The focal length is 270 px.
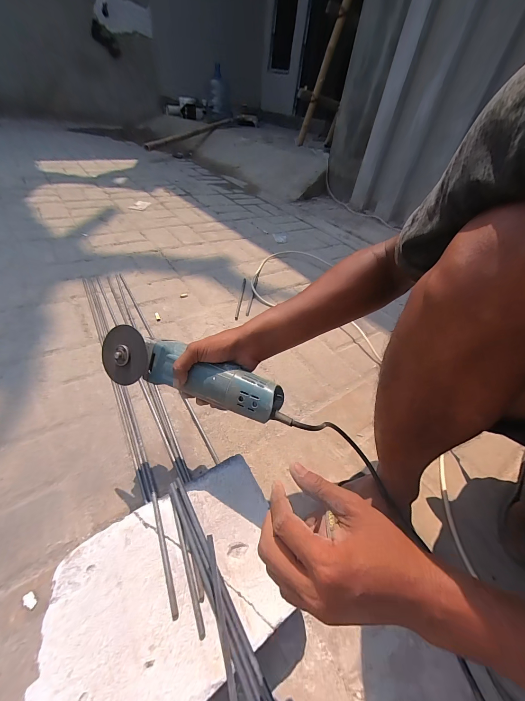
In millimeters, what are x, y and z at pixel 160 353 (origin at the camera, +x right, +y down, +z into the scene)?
(-146, 4, 394)

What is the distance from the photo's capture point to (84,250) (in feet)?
3.435

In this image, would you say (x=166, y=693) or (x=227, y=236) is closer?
(x=166, y=693)

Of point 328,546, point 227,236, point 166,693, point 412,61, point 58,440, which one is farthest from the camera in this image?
point 412,61

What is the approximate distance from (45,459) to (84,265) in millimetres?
731

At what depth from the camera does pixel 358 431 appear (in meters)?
0.588

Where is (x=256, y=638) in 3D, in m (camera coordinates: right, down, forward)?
(-0.007, 0.310, 0.295)

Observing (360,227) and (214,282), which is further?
(360,227)

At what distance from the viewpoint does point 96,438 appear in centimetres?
51.0

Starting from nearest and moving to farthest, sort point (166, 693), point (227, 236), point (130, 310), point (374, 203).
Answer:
point (166, 693)
point (130, 310)
point (227, 236)
point (374, 203)

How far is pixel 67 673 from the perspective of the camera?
262mm

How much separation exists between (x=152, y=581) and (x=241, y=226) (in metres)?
1.394

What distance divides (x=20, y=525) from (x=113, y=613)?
8.64 inches

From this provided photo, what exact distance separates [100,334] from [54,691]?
0.633 meters

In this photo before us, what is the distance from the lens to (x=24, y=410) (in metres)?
0.529

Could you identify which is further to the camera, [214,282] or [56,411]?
[214,282]

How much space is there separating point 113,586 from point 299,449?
0.338 metres

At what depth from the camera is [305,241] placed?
133.7cm

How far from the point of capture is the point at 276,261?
3.703 ft

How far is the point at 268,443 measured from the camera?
1.770ft

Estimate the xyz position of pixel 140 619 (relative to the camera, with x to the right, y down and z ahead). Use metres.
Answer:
(-0.131, 0.288, 0.293)

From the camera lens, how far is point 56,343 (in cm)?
67.1

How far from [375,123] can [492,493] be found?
2043 mm
